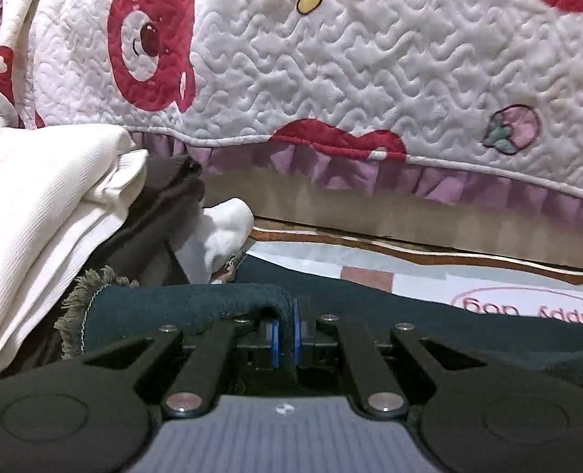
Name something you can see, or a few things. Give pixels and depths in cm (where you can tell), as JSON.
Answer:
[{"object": "jeans", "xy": [197, 306]}, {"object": "floor mat", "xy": [533, 302], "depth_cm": 37.0}, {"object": "white quilt", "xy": [372, 53], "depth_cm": 33.5}]

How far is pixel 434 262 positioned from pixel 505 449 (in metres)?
0.430

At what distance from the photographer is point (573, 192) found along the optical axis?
1.111ft

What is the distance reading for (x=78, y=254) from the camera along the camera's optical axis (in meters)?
0.224

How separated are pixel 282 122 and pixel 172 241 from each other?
7.95 inches

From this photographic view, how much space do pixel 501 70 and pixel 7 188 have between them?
1.613ft

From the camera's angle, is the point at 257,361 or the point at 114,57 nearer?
the point at 257,361

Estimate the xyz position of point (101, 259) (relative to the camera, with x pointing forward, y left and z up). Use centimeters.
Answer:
(24.7, 15.3, -1.9)

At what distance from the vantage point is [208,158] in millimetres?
433

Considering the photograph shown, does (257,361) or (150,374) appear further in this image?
(257,361)

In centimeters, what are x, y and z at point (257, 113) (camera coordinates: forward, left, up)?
(41.8, 4.3, 15.7)

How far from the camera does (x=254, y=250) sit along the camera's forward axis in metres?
0.476

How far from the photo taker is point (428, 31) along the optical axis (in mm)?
303

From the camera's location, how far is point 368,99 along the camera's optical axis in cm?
36.6

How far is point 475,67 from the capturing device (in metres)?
0.308

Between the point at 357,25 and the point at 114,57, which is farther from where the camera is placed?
the point at 114,57

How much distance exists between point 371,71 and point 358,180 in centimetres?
13.6

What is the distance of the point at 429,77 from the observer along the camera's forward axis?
13.14 inches
